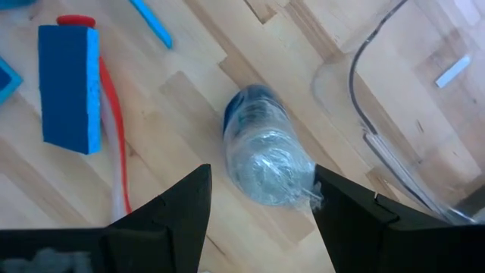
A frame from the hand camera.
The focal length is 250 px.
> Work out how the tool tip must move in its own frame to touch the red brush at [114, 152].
137 mm left, 45 mm down, 127 mm forward
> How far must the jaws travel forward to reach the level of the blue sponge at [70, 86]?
112 mm
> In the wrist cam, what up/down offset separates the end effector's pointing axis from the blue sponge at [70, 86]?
22 mm up
